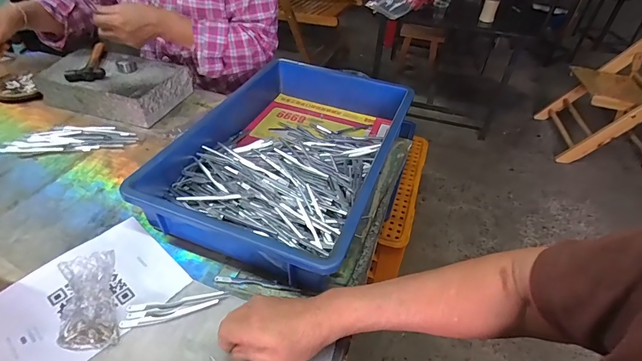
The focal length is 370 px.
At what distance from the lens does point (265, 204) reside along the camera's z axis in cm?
48.7

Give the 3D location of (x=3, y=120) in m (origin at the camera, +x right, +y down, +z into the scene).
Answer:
(-0.552, -0.105, 0.637)

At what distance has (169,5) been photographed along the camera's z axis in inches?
29.24

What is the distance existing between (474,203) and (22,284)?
1.227 meters

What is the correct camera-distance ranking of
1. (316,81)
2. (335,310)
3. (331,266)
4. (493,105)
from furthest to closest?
(493,105) > (316,81) > (331,266) > (335,310)

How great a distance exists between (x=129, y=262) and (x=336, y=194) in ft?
0.916

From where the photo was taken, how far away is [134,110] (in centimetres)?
63.8

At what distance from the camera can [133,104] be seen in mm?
632

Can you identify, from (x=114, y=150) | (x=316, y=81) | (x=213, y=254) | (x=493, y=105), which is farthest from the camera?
(x=493, y=105)

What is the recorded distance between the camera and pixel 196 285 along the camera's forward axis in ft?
1.427

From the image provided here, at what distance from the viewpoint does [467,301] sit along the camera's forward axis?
1.098 ft

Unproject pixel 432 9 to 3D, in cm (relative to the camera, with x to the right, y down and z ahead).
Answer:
(36.5, -56.0, 120.4)

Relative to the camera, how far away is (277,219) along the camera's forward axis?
46.8cm

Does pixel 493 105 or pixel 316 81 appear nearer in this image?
pixel 316 81

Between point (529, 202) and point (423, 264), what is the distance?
1.521ft

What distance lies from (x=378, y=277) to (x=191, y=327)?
23.46 inches

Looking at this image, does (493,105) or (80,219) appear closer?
(80,219)

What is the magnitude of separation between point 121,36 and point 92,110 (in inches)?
5.69

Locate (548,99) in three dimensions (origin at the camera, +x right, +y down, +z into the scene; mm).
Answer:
(1080, -383, 1743)

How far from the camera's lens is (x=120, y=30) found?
655 mm

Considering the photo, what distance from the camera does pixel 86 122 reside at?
66.7cm

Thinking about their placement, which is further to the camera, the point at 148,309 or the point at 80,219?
the point at 80,219

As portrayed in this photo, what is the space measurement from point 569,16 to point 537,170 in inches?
41.75
